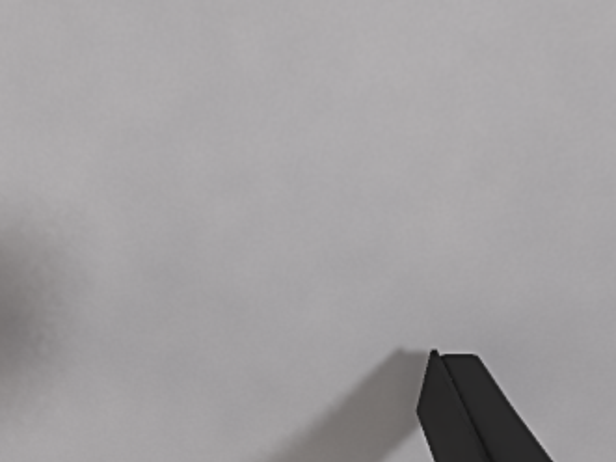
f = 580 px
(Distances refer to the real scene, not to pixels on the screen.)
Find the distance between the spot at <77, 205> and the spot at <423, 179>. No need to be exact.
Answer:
around 56 mm
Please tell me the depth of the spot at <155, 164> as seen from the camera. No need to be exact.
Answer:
around 92 mm
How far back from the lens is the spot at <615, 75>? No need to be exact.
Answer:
around 91 mm
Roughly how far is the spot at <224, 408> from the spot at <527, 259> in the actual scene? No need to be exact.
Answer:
around 58 mm
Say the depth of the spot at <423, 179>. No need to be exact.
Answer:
around 94 mm
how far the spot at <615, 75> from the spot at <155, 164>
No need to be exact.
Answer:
around 67 mm
